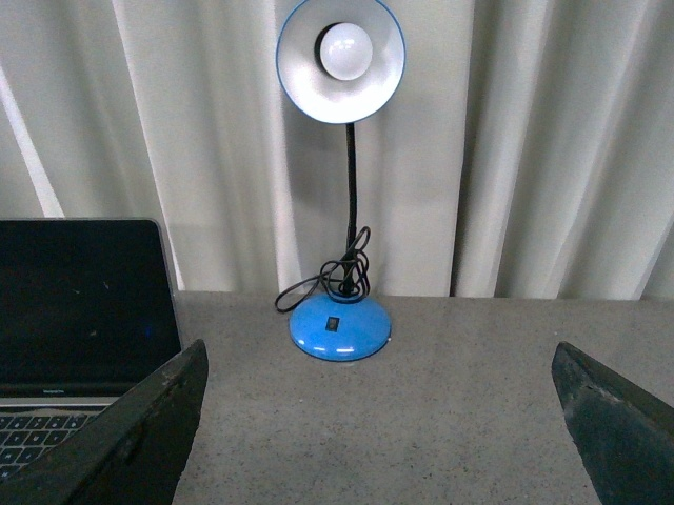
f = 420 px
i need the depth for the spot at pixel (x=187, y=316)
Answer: That's 59.9 centimeters.
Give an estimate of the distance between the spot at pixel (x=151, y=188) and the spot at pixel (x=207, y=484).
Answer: It's about 42.2 centimeters.
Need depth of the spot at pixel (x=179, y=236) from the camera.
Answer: Looks like 60.4 centimeters.
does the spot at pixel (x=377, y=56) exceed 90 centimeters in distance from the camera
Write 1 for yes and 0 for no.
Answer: 0
